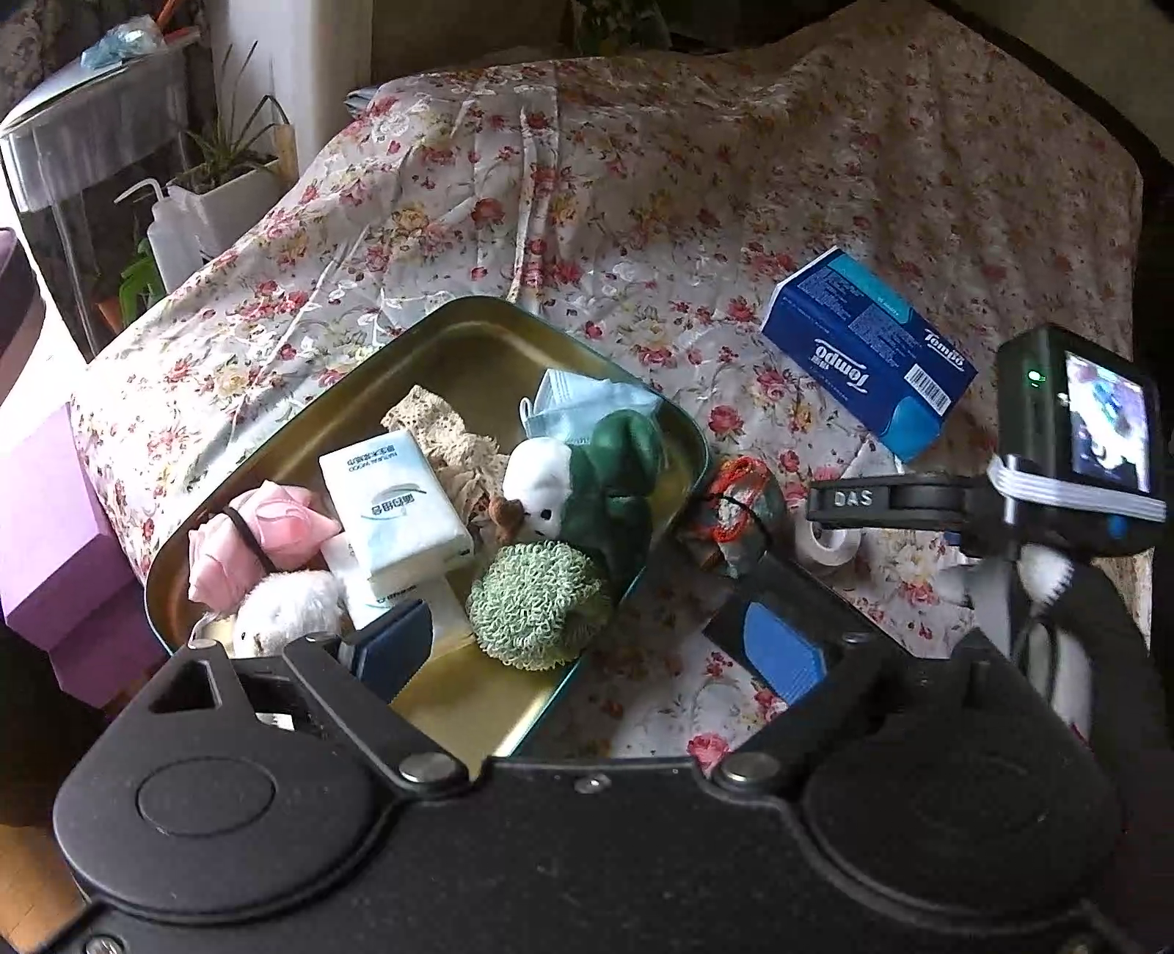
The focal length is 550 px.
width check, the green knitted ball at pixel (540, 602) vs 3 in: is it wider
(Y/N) N
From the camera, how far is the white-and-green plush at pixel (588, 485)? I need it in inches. 9.9 in
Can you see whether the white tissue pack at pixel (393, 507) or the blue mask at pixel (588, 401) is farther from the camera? the blue mask
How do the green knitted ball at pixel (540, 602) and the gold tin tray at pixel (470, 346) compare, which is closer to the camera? the green knitted ball
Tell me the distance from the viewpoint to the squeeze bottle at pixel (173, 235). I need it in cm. 46.6 cm
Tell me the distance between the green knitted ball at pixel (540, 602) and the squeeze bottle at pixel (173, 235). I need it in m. 0.640 m
